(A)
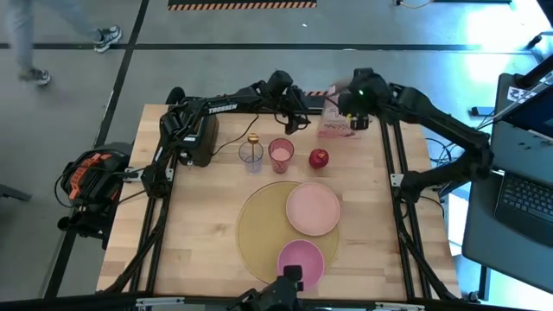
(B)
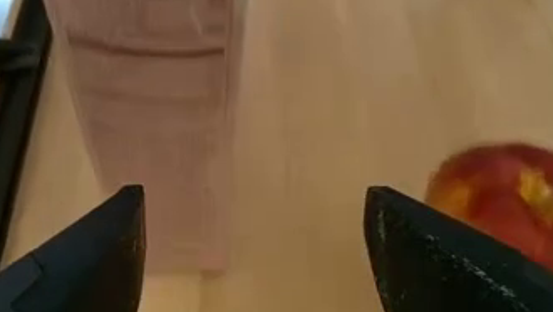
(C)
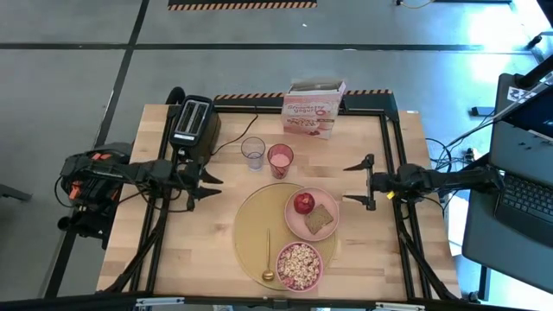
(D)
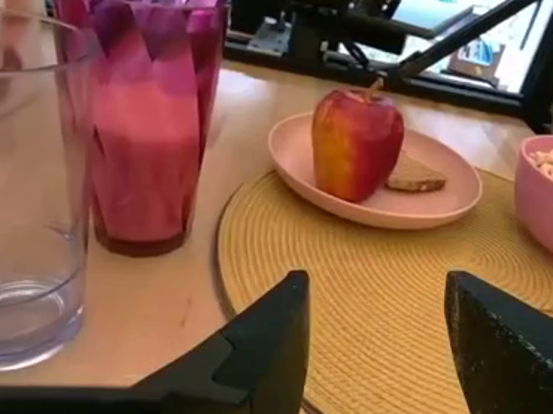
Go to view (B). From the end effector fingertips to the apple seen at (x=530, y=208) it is 14.2 centimeters.
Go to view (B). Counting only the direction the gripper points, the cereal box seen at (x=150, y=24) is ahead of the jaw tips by 3.0 centimeters.
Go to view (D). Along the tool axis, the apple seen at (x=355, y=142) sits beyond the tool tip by 26.7 centimeters.
